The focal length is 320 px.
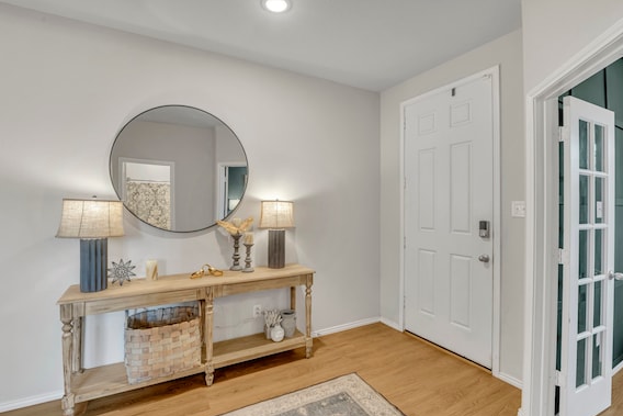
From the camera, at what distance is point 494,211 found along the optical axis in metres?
2.42

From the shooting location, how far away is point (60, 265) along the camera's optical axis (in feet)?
7.02

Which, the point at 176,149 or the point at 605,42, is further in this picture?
the point at 176,149

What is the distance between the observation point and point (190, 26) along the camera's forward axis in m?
2.29

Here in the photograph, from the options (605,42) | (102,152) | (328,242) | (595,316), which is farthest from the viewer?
(328,242)

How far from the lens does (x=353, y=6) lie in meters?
2.04

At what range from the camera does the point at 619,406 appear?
6.45ft

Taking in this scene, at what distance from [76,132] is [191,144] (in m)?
0.74

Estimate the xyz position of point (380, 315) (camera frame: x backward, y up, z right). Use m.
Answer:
(-3.52, -1.21, 0.77)

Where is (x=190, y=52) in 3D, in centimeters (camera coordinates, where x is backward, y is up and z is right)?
(-257, 123, -96)

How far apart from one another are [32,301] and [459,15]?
3.35 m

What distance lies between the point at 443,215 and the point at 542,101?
1257 mm

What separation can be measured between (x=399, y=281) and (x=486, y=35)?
2263mm

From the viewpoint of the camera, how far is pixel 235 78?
9.00 feet

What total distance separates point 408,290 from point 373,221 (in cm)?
81

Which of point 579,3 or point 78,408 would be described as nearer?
point 579,3

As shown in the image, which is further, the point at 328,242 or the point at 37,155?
the point at 328,242

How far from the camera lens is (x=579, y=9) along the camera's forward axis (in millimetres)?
1375

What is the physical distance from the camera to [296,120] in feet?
9.95

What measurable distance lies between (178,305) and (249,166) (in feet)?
4.16

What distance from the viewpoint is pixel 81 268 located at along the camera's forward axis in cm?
197

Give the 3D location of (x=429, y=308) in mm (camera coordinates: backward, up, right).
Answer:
(-2948, -952, 1113)

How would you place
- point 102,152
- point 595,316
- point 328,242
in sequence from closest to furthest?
point 595,316 → point 102,152 → point 328,242
